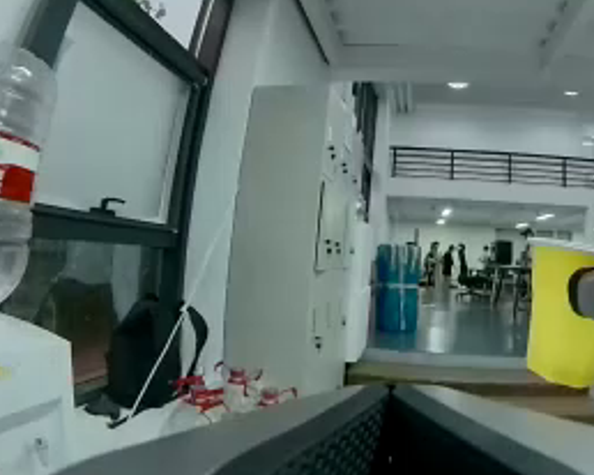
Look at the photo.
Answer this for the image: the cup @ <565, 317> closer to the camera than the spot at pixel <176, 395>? Yes.
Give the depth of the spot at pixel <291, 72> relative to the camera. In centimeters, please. 205.9 centimeters.
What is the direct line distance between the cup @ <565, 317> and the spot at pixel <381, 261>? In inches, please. 121.9 inches.
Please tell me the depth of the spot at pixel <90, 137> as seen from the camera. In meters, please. 1.213 meters.
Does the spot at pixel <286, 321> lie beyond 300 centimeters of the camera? No.
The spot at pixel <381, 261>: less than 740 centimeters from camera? Yes.
